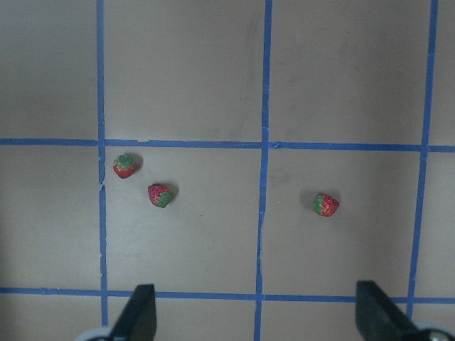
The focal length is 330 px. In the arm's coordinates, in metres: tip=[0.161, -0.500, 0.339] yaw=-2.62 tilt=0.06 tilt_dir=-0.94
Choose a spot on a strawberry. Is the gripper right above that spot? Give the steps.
Strawberry: at (124, 163)
Where the gripper would land: (240, 200)
Error right in the image ≈ -0.164 m
Error up in the image ≈ 0.061 m
Image right, in the arm's axes = (cos(yaw), sin(yaw)) = (cos(-2.62), sin(-2.62)) = (-0.867, -0.498)
Image up, in the arm's axes = (-sin(yaw), cos(yaw)) = (0.498, -0.867)
Move = error right × image right + error up × image up = -0.164 × (-0.867, -0.498) + 0.061 × (0.498, -0.867) = (0.173, 0.029) m
Goal = tip + move = (0.161, -0.500) + (0.173, 0.029) = (0.334, -0.471) m
Length of the move = √(0.173² + 0.029²) = 0.175 m
Lined up (within 0.02 m)? 0.175 ≥ 0.02, so no
